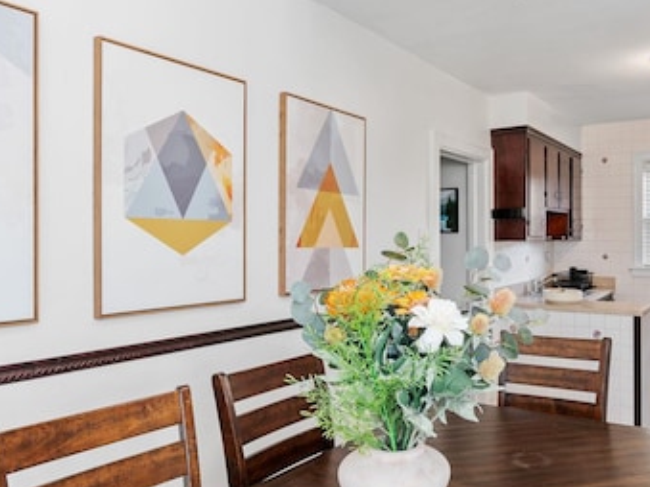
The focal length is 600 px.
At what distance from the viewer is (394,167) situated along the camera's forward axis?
11.2 ft

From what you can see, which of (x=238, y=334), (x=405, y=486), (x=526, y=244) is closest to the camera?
(x=405, y=486)

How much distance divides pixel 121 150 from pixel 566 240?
4.30m

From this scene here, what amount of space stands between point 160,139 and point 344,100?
1.13 metres

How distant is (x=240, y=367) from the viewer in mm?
2537

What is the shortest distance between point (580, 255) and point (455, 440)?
4.49m

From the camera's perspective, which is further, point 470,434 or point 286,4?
point 286,4

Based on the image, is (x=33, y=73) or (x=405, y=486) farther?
(x=33, y=73)

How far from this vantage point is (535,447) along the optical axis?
167cm

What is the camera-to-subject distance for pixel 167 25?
2270mm

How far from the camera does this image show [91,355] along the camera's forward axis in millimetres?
2043

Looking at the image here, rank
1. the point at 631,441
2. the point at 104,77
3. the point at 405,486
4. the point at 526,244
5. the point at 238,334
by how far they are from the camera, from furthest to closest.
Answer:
the point at 526,244
the point at 238,334
the point at 104,77
the point at 631,441
the point at 405,486

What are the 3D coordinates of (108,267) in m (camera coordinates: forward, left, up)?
(2.08, 0.68, -0.08)

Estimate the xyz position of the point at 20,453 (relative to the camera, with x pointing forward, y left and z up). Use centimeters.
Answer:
(125, 57, -40)

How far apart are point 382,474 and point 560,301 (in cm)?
356

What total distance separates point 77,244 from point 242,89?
0.91m

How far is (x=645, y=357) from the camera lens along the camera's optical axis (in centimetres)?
361

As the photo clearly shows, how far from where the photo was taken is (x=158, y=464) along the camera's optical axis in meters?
1.45

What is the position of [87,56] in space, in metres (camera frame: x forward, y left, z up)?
(2.05, 0.73, 0.59)

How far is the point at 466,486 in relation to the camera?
1.44 m

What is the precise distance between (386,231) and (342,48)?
39.3 inches

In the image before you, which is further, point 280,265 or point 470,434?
point 280,265

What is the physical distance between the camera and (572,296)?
4331mm
